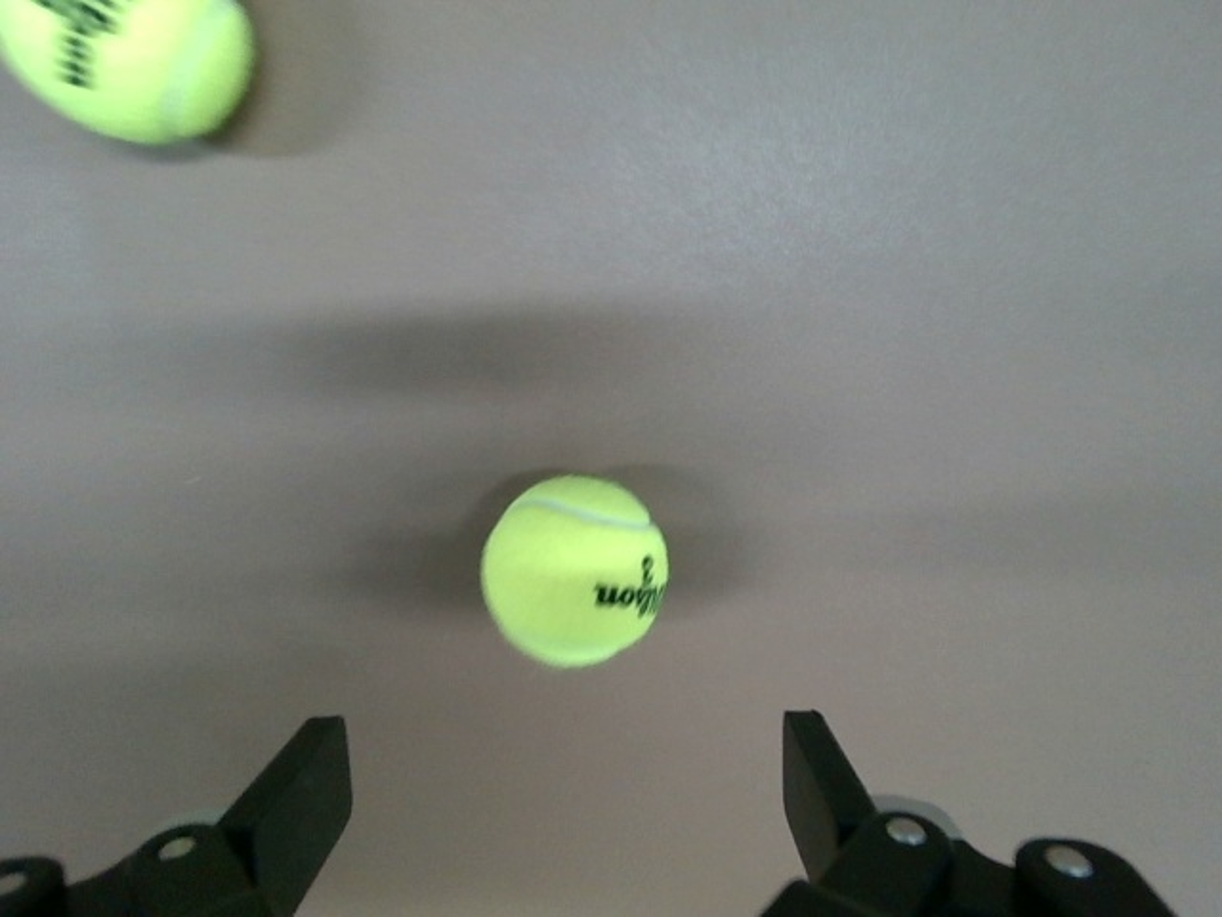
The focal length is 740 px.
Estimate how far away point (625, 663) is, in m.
0.322
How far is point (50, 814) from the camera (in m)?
0.340
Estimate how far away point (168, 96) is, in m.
0.224
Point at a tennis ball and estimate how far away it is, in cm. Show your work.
Position in the image: (575, 572)
Endpoints: (526, 492), (622, 651)
Size in pixels = √((622 - 526)² + (651 - 492)²) = 186 px
Actual size ≈ 6.6 cm
Depth = focal length × actual size / size in pixels = 740 × 6.6 / 186 = 26.3 cm
